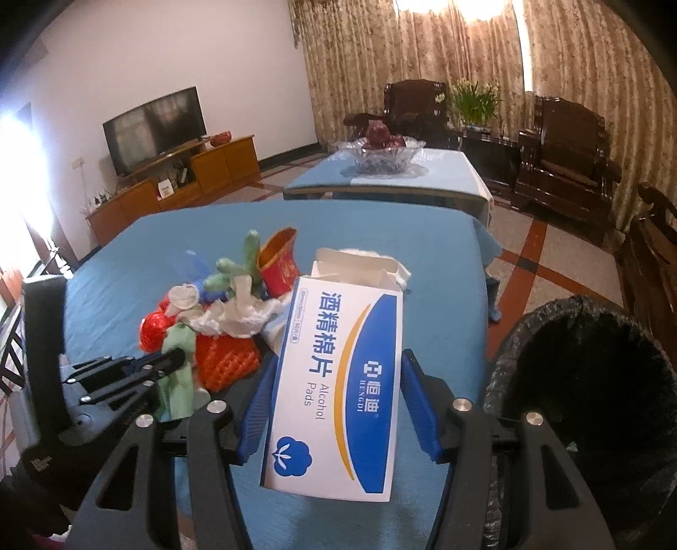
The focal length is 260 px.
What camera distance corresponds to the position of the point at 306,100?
3223 mm

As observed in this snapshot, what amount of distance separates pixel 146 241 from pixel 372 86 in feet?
10.486

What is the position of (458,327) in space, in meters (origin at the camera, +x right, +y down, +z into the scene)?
(0.131, 0.043, 0.264)

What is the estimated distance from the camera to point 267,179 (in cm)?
286.0

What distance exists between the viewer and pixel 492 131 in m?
1.703

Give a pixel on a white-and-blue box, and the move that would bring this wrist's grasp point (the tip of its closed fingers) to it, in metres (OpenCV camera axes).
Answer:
(338, 381), offset (-0.001, 0.003, -0.023)

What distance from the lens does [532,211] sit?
1.498m

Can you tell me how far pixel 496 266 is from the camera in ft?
3.565

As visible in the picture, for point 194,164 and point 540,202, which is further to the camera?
point 194,164

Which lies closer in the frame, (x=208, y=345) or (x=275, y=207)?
(x=208, y=345)

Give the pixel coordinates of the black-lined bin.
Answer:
[592,381]

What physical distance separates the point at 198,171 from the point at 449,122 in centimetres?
272.8

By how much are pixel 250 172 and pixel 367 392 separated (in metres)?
3.247

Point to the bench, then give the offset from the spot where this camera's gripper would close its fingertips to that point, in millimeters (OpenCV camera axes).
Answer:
(381,220), offset (78, -164, 345)

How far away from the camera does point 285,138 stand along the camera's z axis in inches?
130.21

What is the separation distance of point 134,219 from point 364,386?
114.17 inches

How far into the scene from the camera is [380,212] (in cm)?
50.3

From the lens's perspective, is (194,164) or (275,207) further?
(194,164)

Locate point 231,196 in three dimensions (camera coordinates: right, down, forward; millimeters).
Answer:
(-1189, -1019, 2576)

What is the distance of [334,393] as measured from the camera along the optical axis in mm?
104
